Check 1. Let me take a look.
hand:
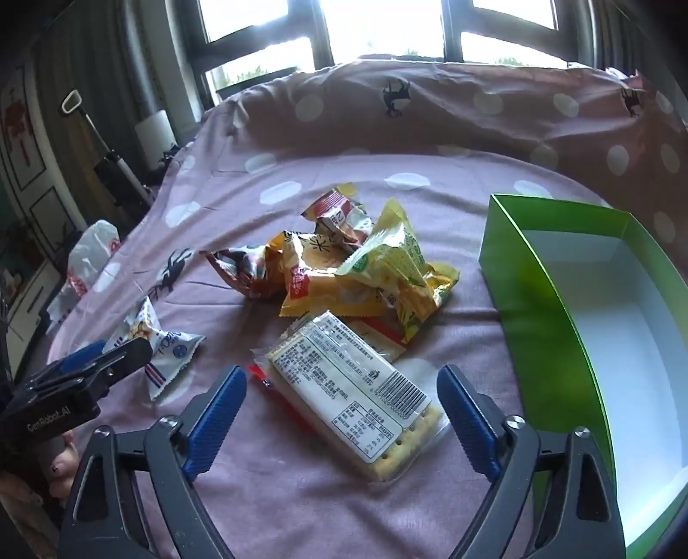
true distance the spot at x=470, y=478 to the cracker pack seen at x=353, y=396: 8.6 centimetres
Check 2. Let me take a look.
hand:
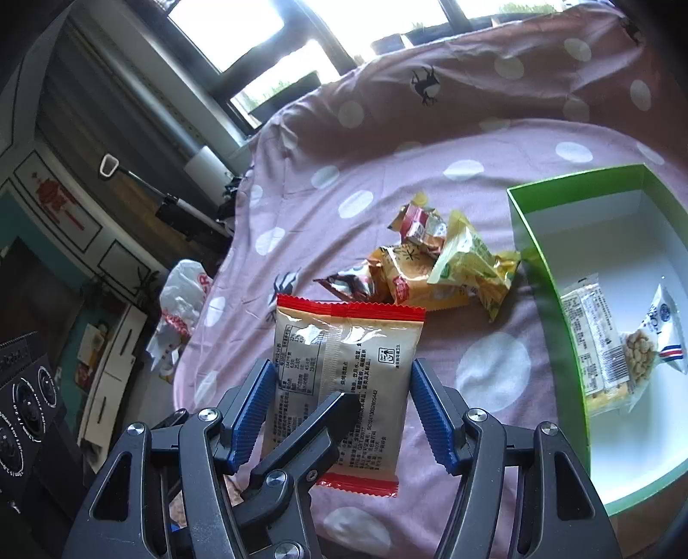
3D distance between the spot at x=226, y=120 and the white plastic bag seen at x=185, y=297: 98.8 centimetres
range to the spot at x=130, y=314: 155.6 centimetres
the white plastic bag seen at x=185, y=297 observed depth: 76.8 centimetres
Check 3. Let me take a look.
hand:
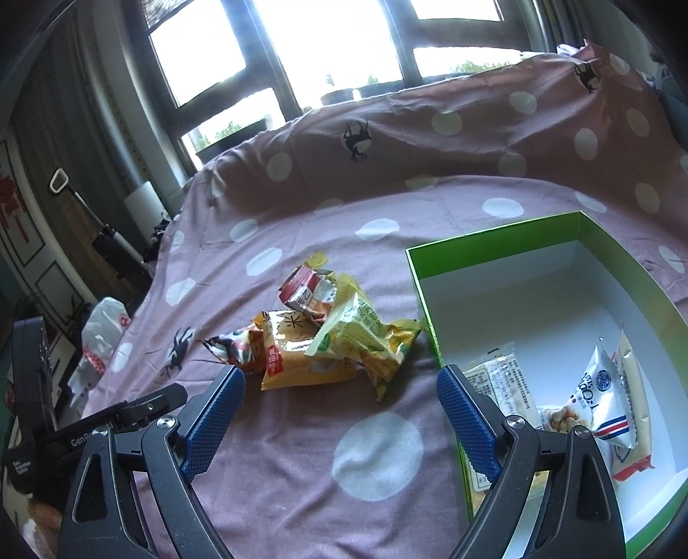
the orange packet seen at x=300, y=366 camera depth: 20.8 centimetres
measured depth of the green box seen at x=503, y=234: 19.9 centimetres
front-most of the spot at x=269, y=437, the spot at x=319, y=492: the spot at x=319, y=492
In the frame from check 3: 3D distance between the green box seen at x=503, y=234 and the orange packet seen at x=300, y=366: 20.8 centimetres
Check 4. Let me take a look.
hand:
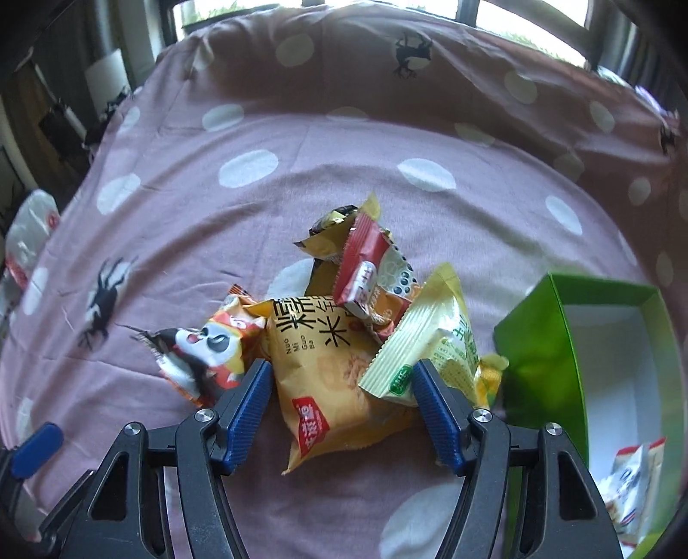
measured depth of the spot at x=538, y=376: 11.3 centimetres
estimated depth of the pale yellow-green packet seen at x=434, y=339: 12.3 centimetres
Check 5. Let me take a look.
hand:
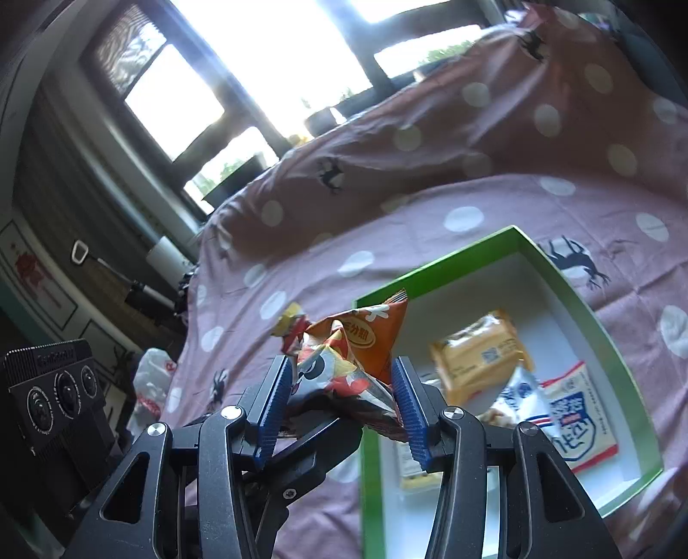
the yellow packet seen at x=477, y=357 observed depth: 20.5 centimetres
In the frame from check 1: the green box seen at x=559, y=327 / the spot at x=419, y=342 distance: 9.9 centimetres
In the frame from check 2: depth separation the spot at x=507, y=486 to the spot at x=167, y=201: 97.0 centimetres
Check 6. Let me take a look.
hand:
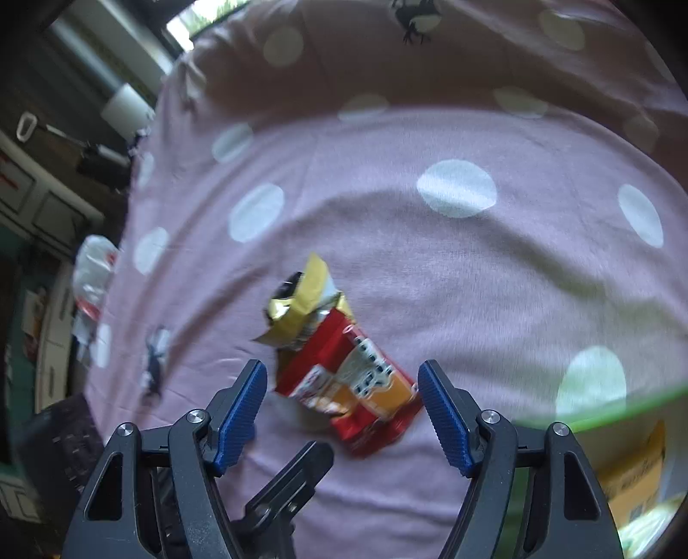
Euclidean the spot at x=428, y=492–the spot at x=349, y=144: 30.9 centimetres
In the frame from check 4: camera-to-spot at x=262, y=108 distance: 33.3 centimetres
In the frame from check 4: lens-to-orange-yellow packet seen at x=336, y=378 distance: 11.3 centimetres
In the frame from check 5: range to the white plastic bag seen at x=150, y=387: 72.8 centimetres
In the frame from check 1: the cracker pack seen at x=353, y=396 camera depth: 13.7 centimetres
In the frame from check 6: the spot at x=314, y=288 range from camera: 15.2 centimetres
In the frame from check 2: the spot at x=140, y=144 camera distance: 95.9 centimetres
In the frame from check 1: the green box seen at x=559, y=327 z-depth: 9.9 centimetres
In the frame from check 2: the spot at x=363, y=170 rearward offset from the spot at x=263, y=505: 45.6 centimetres
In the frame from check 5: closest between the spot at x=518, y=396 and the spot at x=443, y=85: the spot at x=518, y=396
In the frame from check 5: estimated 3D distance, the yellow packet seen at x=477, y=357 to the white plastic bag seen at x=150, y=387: 100.0 centimetres
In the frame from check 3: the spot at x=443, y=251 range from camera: 21.3 centimetres
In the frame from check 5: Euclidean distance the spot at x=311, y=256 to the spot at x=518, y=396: 50.0 centimetres
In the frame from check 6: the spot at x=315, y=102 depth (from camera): 29.5 centimetres
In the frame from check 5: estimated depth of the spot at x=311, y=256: 58.4 centimetres
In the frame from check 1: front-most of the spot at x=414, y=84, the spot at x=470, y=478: the spot at x=470, y=478
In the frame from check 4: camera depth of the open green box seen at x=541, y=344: 11.4 centimetres
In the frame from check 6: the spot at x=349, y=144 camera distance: 24.7 centimetres
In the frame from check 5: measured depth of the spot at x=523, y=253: 22.8 centimetres
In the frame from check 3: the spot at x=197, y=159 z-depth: 117.6 centimetres
